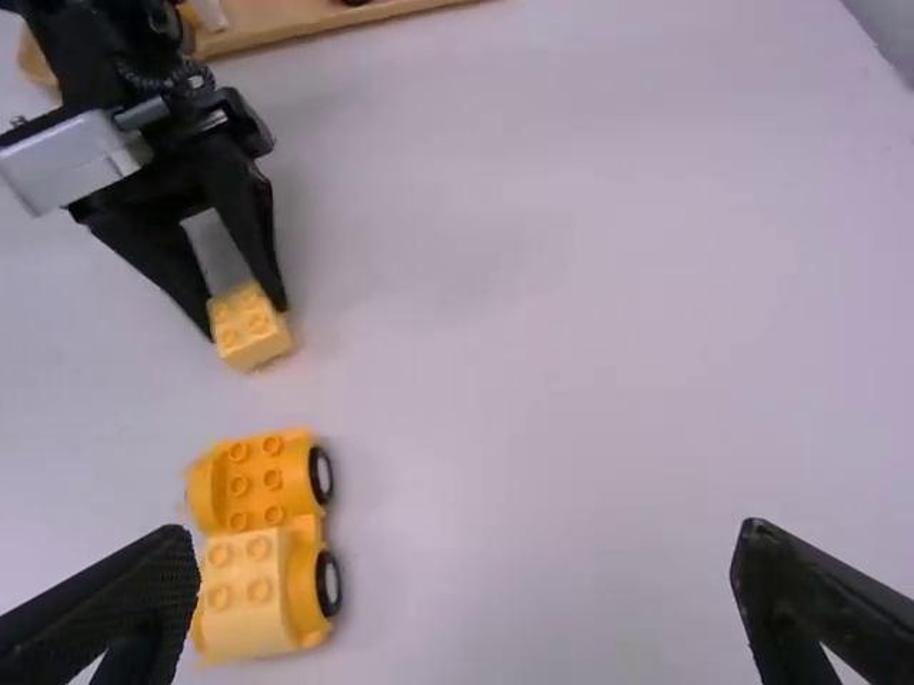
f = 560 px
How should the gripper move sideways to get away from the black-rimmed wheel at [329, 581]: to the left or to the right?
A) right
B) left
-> A
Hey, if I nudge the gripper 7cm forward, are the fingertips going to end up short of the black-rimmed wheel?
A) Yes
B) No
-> A
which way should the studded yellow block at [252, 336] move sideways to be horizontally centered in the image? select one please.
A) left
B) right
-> B
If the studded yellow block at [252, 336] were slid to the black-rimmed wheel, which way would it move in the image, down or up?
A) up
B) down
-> B
